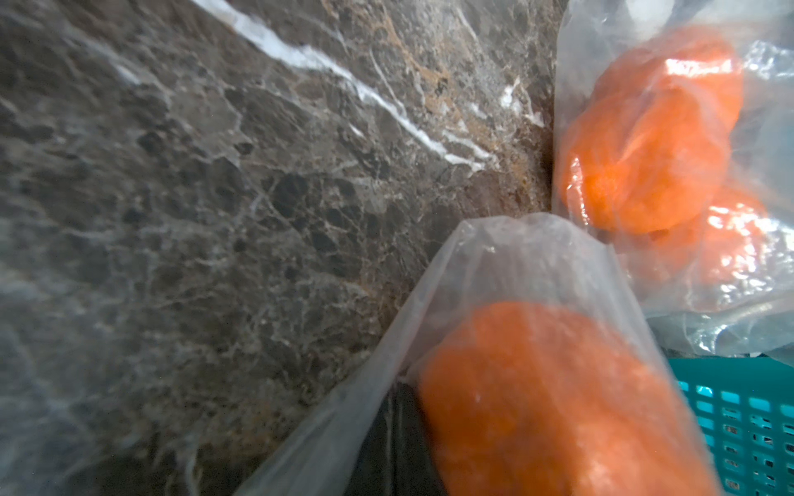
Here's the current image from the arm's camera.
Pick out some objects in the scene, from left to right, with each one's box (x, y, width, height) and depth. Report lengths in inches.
- orange fruit: [555, 88, 175, 146], 5.1 in
- orange fruit: [591, 26, 152, 104], 5.0 in

